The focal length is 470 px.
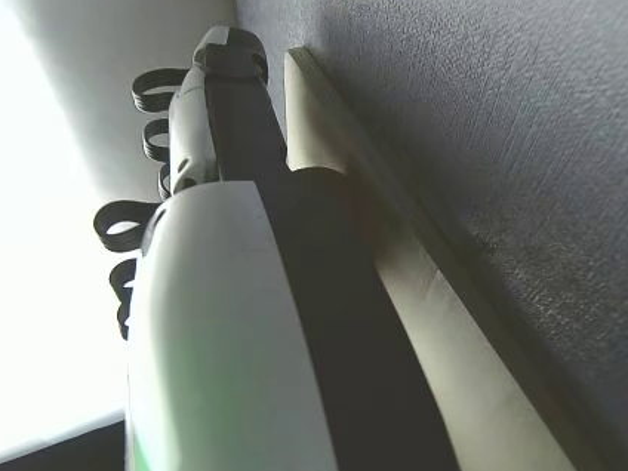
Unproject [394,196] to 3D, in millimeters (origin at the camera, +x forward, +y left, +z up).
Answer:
(136, -24, 11)

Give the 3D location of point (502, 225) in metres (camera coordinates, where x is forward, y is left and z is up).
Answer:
(0.101, -0.042, 0.002)

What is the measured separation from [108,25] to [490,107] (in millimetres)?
220

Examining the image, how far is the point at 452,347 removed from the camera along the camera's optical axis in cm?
12.8

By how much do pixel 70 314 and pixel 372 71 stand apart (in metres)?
0.347

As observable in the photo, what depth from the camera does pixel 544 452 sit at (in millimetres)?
101

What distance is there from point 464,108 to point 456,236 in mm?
34

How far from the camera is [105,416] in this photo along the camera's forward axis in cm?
51.3

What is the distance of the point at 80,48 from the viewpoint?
0.247m

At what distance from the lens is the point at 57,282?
35.5 cm

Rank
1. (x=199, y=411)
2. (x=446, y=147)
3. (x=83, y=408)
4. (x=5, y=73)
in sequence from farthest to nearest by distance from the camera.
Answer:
(x=83, y=408) > (x=5, y=73) > (x=446, y=147) > (x=199, y=411)

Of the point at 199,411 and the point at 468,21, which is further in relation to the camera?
the point at 468,21

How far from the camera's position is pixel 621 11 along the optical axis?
0.063m

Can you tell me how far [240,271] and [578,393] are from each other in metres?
0.077

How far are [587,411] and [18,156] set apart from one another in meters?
0.306

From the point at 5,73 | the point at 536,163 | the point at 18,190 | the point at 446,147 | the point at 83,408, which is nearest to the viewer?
the point at 536,163

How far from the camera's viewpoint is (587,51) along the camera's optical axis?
0.229 feet

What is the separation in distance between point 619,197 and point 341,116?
0.099 meters

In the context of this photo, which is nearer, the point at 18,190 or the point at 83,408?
the point at 18,190

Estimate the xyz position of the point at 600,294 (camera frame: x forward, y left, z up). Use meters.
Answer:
(0.081, -0.052, -0.011)

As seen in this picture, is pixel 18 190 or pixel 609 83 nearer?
pixel 609 83

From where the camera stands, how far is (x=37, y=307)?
0.367m

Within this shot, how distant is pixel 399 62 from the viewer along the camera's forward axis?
0.398 feet
